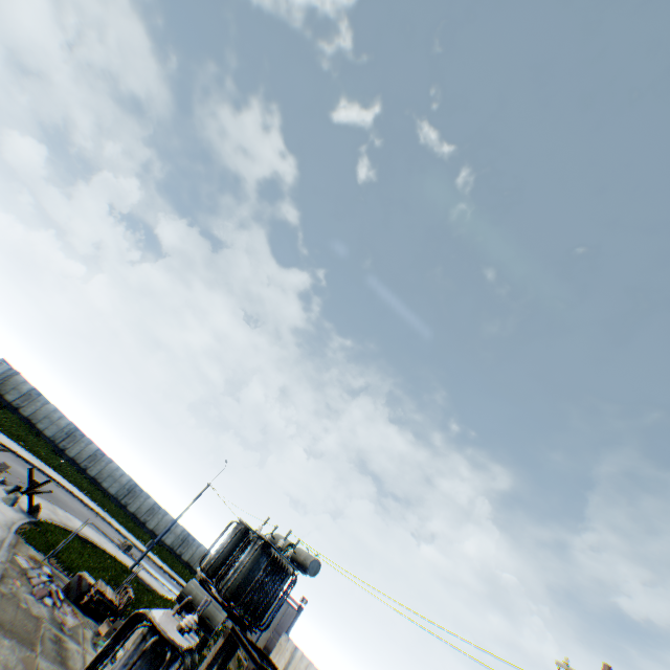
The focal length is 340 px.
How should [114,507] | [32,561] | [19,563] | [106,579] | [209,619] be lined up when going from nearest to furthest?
[209,619] → [19,563] → [32,561] → [106,579] → [114,507]

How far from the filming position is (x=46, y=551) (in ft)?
55.2

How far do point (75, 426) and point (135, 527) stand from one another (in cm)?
1525

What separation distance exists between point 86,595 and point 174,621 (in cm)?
895

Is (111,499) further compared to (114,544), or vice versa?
(111,499)

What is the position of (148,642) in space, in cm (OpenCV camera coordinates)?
(-494, 813, 886)

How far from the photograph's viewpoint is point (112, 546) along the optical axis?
26875 mm

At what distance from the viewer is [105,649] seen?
9.38 m

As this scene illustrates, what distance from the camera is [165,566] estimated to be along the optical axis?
37.7m

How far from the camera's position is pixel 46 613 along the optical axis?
1232cm

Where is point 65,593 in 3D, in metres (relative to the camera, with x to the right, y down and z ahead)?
(-11.76, 11.26, 14.62)

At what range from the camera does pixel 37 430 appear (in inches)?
1645

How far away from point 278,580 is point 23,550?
11.4 meters

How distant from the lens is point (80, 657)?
11758 mm

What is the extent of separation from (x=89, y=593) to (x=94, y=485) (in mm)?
34073

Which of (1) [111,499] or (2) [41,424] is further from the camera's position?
(1) [111,499]

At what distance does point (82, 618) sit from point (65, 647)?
303cm

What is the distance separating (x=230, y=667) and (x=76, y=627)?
1606 centimetres

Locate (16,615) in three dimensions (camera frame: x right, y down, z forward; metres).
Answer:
(-10.42, 9.15, 10.95)

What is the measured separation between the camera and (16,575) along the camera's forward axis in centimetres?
1282

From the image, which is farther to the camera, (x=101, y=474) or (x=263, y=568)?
(x=101, y=474)

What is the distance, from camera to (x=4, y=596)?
1127 centimetres

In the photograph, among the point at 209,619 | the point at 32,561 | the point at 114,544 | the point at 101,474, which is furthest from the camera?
the point at 101,474
